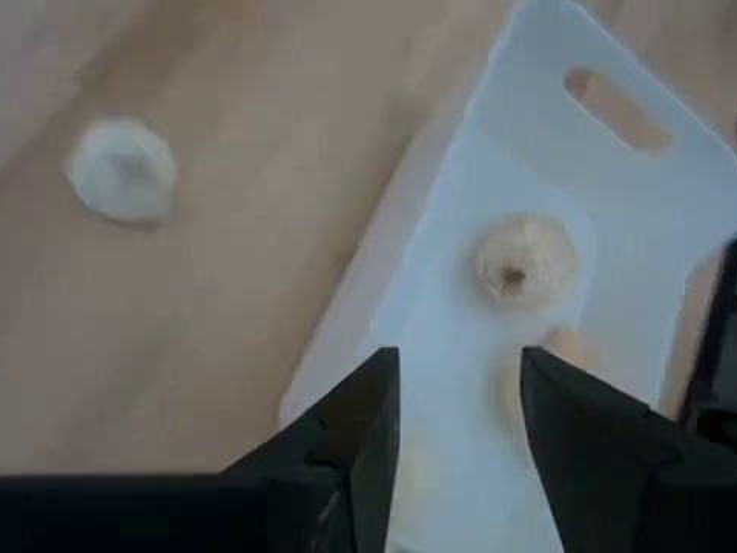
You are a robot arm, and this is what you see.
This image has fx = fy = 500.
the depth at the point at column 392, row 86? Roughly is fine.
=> 9 inches
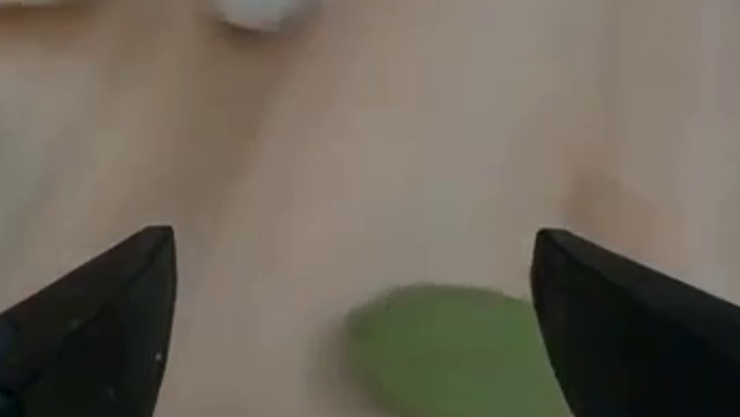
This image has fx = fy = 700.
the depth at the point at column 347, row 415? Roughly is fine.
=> 8 inches
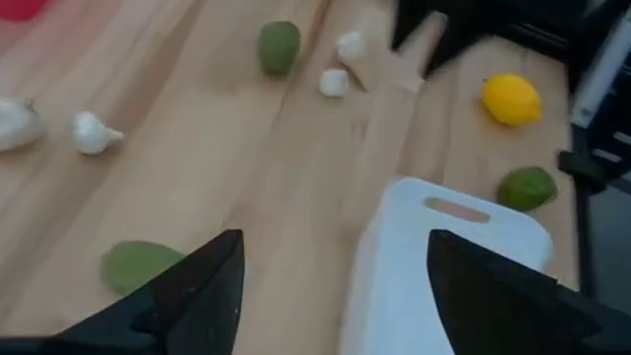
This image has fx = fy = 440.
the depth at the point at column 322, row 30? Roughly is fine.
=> 20 inches
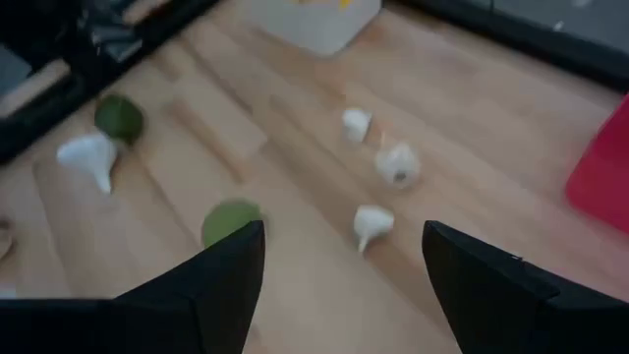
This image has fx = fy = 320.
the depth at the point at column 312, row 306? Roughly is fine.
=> 11 inches
